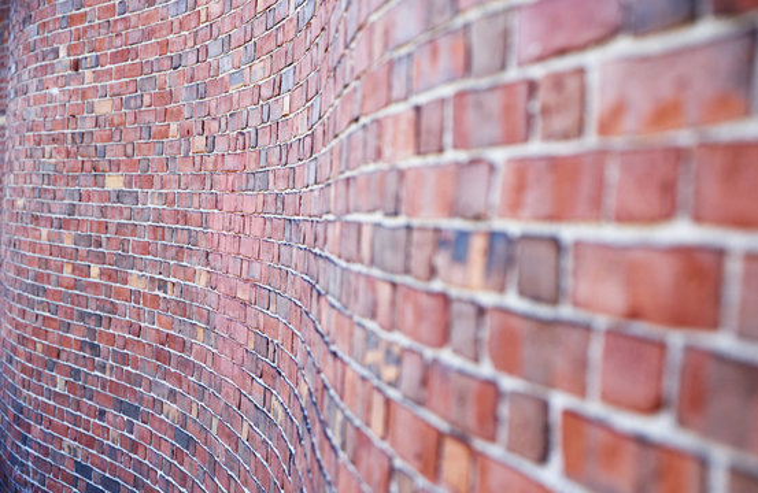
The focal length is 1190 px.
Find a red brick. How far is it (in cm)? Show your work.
Pixel: (677, 88)
Edge pixels: (599, 107), (750, 70)
Span in pixels = √((750 - 599)² + (107 - 70)²) = 155 px
Real span ≈ 12.0 cm
Depth = focal length × real span / span in pixels = 1190 × 12.0 / 155 = 92.1 cm
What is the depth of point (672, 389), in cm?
91.9
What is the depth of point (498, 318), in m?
1.116
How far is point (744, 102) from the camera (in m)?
0.870
